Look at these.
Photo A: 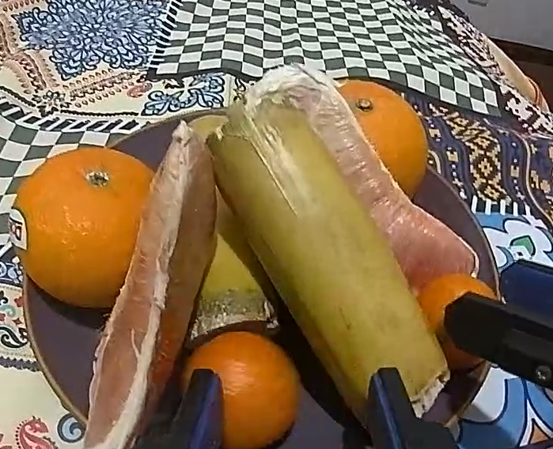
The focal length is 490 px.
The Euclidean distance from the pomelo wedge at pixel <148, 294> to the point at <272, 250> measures 3.9 cm.
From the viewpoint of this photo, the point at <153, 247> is 12.3 cm away.
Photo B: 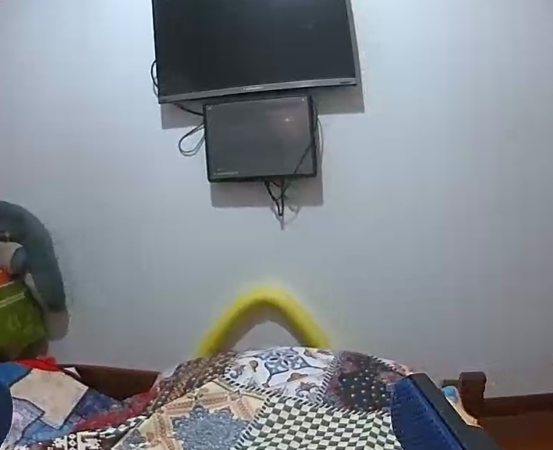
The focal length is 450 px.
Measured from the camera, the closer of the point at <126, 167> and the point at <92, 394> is the point at <92, 394>.
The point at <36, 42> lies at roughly 172.8 cm from the camera.
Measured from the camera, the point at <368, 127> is 157.3 cm away.
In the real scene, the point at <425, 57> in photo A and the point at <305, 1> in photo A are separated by 13.0 cm, point to point.
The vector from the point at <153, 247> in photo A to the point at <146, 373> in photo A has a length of 3.2 cm.
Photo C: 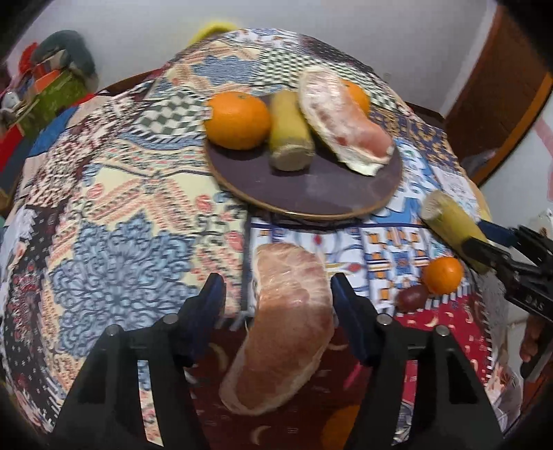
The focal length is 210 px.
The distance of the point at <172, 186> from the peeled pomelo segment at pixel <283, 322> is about 13.1 cm.
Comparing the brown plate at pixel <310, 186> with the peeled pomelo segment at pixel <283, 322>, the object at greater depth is the brown plate.
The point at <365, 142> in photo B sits 158.0 cm from the camera.
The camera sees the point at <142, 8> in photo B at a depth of 163.9 cm.
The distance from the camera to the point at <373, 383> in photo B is 79.9 cm.
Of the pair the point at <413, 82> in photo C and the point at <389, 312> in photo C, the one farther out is the point at <413, 82> in photo C.
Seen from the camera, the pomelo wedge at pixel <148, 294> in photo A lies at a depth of 12.2 cm.
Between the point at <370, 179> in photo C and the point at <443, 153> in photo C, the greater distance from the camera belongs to the point at <443, 153> in photo C.
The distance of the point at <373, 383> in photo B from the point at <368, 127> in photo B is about 100.9 cm.
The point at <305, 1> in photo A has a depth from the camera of 41.6 cm.
